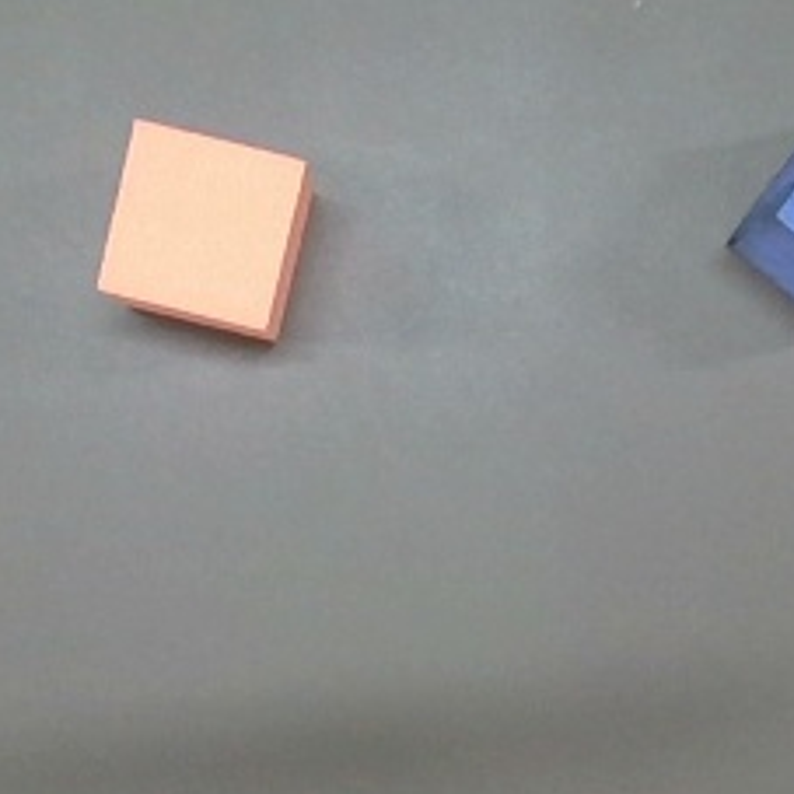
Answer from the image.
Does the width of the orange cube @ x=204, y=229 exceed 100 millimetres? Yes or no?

No.

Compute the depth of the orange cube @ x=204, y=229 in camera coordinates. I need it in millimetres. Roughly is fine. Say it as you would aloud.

Four hundred fifty-two millimetres.

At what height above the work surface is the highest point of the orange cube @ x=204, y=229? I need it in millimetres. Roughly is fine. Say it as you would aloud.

Sixty-five millimetres.

